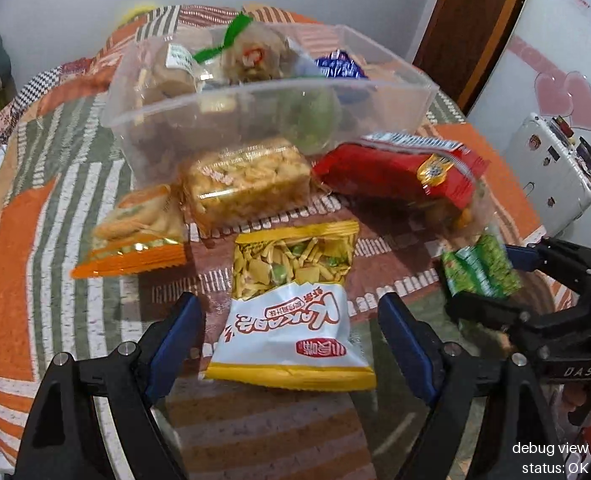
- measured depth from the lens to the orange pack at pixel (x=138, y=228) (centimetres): 10.3
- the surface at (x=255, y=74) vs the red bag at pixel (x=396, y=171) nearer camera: red bag at pixel (x=396, y=171)
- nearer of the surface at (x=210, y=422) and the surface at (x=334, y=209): surface at (x=210, y=422)
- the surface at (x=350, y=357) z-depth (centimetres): 9.5
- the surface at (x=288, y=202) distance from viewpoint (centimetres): 15.7
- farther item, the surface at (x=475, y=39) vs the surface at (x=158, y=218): surface at (x=475, y=39)
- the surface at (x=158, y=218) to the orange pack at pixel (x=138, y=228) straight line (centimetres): 1.3
